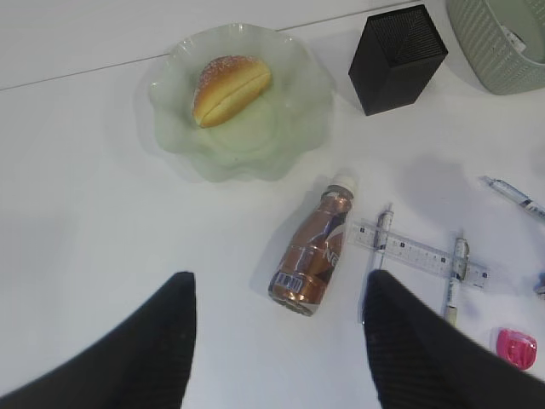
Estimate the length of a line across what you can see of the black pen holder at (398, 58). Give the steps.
Real span ≈ 13.0 cm
Opposite edges: (348, 74), (442, 42)
Span in pixels = √((442 - 348)² + (74 - 42)²) = 99 px
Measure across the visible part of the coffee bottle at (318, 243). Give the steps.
Real span ≈ 5.4 cm
Opposite edges: (295, 232), (339, 254)
Span in pixels = √((339 - 295)² + (254 - 232)²) = 49 px
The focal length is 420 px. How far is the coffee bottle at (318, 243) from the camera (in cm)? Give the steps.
Depth = focal length · real span / span in pixels = 420 · 5.4 / 49 = 46.3 cm
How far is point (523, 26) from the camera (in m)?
0.628
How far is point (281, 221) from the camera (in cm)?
51.4
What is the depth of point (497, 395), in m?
0.063
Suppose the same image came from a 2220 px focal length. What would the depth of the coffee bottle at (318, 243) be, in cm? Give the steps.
Depth = focal length · real span / span in pixels = 2220 · 5.4 / 49 = 244.7 cm
